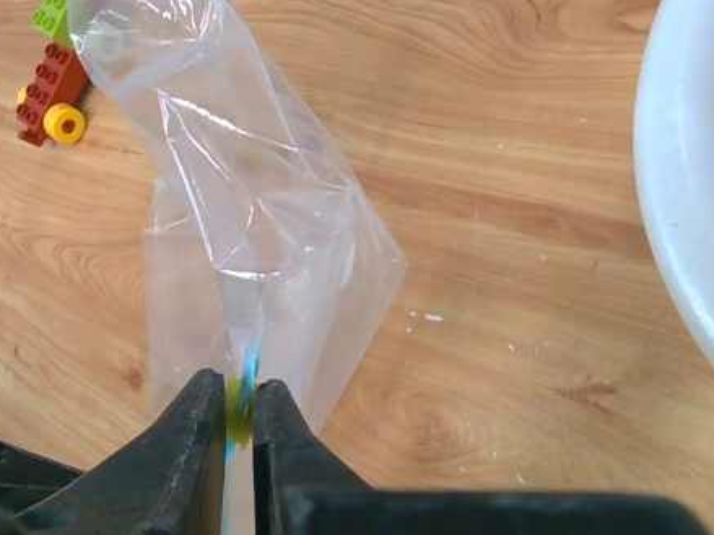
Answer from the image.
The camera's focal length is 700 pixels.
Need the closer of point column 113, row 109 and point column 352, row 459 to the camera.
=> Point column 352, row 459 is nearer the lens.
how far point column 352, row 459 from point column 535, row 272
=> ~12.0 cm
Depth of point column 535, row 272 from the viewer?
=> Its depth is about 30.8 cm.
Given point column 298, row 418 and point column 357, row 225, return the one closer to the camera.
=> Point column 298, row 418.
